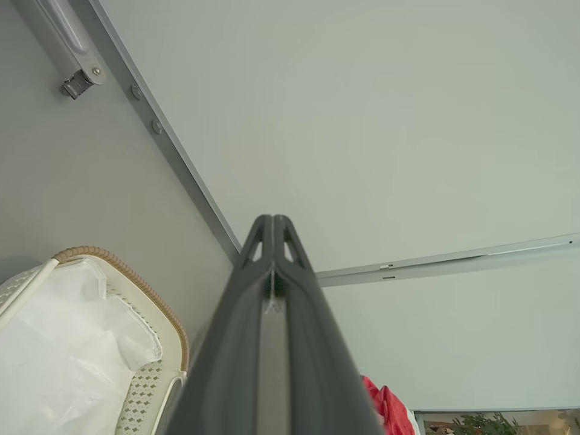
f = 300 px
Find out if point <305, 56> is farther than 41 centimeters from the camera yes
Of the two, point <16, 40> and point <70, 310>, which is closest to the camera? point <70, 310>
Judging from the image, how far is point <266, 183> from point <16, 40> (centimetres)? 57.6 centimeters
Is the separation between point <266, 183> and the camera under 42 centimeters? no
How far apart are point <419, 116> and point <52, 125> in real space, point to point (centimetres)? 73.3 centimeters
